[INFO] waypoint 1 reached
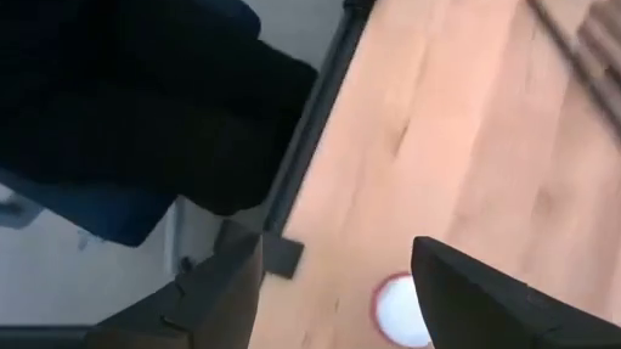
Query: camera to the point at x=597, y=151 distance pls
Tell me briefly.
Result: About 25.0 cm.
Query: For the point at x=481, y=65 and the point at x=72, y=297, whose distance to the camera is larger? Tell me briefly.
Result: That's the point at x=72, y=297.
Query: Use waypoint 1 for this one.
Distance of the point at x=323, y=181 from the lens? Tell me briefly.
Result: Roughly 27.9 cm from the viewpoint.
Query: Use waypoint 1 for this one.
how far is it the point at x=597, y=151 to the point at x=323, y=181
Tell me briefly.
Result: The distance is about 17.7 cm.
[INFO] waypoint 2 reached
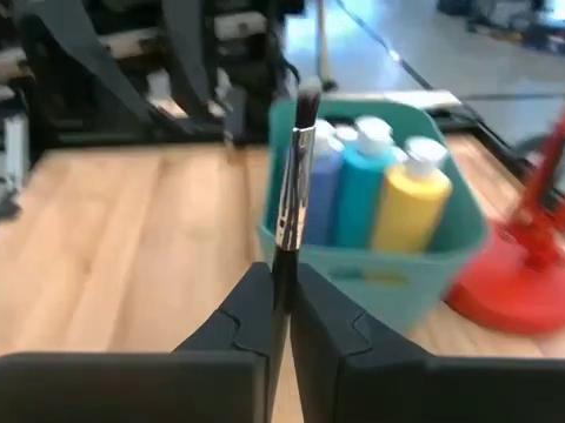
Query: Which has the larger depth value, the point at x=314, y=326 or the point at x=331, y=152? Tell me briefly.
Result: The point at x=331, y=152 sits farther back.
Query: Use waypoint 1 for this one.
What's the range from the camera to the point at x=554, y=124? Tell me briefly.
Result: I'd say 26.0 cm.
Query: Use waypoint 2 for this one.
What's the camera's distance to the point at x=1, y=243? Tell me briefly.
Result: Roughly 43.5 cm.
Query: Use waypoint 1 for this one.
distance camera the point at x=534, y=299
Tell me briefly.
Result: The point at x=534, y=299 sits about 6.8 cm away.
